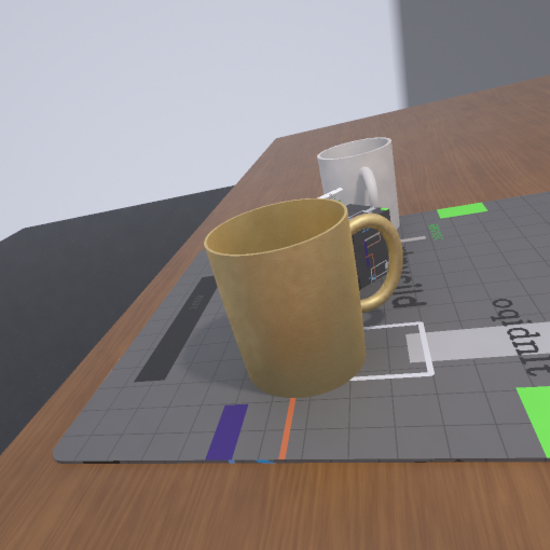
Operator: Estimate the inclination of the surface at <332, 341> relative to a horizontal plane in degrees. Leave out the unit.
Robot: 88
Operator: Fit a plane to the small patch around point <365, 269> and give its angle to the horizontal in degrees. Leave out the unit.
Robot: 90
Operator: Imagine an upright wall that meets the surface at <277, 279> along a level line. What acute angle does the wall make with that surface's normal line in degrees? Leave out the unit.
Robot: 90
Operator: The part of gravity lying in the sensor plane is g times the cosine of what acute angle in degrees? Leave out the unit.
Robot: 24
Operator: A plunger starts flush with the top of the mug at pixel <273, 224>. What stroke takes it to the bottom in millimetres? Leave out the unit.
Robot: 100
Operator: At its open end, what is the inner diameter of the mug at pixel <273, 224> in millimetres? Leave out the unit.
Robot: 90
